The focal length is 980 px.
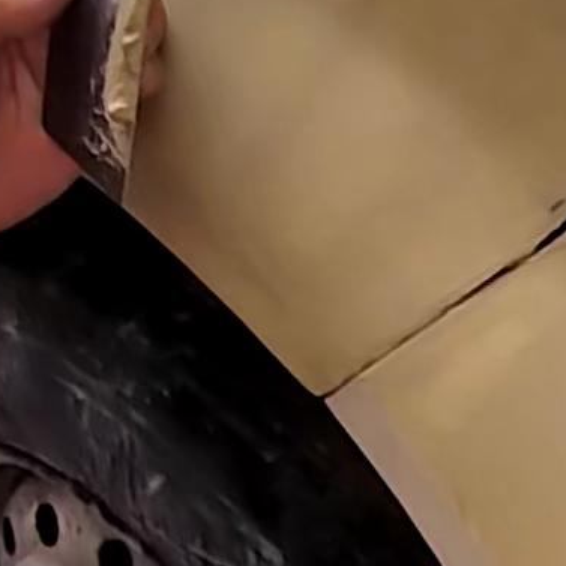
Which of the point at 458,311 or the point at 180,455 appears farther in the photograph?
the point at 180,455

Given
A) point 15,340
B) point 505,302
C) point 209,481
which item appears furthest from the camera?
point 15,340

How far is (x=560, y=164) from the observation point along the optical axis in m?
0.270

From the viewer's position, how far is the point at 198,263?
337mm

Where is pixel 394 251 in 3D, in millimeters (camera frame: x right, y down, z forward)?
(34, -10, 299)

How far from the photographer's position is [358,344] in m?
0.314

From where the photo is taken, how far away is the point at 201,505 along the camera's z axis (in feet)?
1.443

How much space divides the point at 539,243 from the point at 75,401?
26.4cm

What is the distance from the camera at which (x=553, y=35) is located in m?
0.266

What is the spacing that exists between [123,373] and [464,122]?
0.236 metres

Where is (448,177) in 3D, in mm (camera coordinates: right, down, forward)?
(49, -31, 287)

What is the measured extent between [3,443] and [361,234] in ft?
1.121

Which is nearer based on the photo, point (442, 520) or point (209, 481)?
point (442, 520)

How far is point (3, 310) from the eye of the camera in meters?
0.506

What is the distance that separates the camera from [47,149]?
323 mm

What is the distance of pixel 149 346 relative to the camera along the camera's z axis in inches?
17.75

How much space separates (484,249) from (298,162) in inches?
2.51

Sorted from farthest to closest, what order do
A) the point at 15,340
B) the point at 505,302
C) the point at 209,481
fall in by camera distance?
the point at 15,340 > the point at 209,481 > the point at 505,302

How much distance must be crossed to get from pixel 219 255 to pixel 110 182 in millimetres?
55

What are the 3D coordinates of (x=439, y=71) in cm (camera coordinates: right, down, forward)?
(4.6, -6.3, 28.6)

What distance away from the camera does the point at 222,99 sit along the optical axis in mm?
313

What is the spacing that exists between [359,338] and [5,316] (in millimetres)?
255

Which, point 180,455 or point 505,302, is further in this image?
point 180,455
